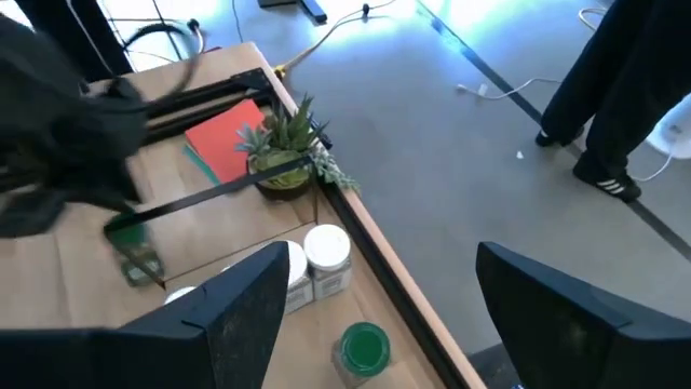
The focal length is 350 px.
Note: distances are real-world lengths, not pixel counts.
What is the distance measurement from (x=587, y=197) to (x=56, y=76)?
1834 mm

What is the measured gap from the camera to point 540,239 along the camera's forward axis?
142.9 centimetres

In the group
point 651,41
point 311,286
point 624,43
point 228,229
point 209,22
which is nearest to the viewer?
point 311,286

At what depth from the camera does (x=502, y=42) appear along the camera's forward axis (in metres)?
2.170

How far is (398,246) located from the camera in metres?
1.375

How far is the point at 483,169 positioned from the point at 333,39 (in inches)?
46.48

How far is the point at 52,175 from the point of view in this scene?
1.022ft

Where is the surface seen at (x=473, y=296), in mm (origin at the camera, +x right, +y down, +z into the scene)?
(447, 370, 1283)

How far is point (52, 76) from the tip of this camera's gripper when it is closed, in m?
0.267

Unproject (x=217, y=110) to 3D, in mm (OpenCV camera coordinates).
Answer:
(-234, -148, 604)

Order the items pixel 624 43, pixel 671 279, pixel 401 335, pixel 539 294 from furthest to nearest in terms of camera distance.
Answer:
pixel 671 279 > pixel 624 43 > pixel 401 335 > pixel 539 294

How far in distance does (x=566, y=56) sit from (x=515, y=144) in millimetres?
905

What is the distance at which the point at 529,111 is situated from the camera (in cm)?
184.0

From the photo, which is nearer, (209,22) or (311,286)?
(311,286)

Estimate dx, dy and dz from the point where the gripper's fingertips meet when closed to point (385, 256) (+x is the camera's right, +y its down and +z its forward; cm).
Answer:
(3.6, 6.5, 37.0)

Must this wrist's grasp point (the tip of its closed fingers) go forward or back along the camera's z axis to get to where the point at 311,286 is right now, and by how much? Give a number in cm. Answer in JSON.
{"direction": "forward", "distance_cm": 25.3}

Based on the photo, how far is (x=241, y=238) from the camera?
1.630 feet

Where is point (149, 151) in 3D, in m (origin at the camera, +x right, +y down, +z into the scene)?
(-0.330, -0.072, 0.565)

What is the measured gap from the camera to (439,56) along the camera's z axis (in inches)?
80.59

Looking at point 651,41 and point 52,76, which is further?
point 651,41

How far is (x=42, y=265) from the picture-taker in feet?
1.496

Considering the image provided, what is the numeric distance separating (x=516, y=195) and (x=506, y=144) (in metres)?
0.297

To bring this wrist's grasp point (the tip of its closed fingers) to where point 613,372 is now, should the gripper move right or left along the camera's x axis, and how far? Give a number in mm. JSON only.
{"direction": "right", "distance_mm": 33}

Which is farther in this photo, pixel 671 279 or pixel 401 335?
pixel 671 279

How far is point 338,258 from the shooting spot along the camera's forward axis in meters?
0.331

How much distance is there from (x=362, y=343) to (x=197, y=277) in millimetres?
275

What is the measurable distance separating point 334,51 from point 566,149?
134.6cm
